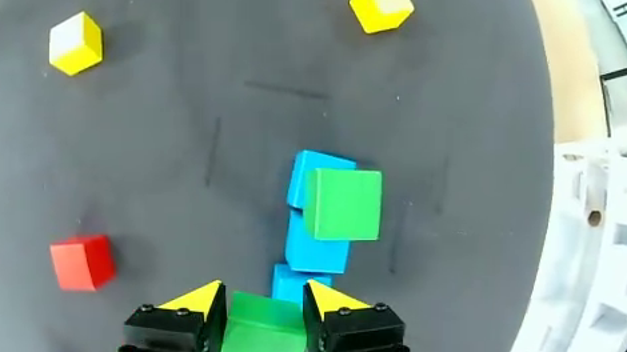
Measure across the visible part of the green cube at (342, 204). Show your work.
Physical size ≈ 2.8 cm
Endpoints: (341, 238), (344, 170)
Size in pixels = √((344 − 341)² + (238 − 170)²) = 68 px
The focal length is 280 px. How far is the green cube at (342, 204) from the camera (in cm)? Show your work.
Distance = focal length × physical size ÷ size in pixels = 280 × 2.8 ÷ 68 = 11.5 cm
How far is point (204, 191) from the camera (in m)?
0.166
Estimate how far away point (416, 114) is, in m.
0.173
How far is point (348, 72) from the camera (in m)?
0.171
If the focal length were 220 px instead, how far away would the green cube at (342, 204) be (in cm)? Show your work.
Distance = focal length × physical size ÷ size in pixels = 220 × 2.8 ÷ 68 = 9.1 cm
